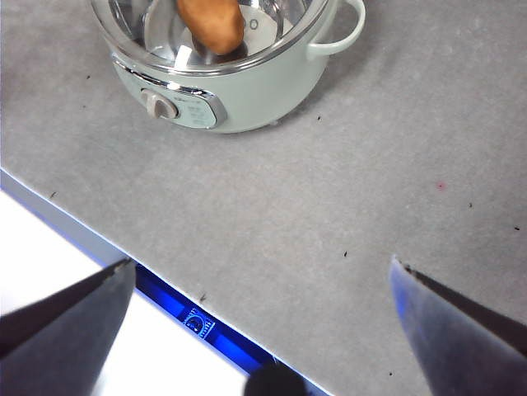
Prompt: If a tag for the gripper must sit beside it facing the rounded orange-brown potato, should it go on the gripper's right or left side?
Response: left

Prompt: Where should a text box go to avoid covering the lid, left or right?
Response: right

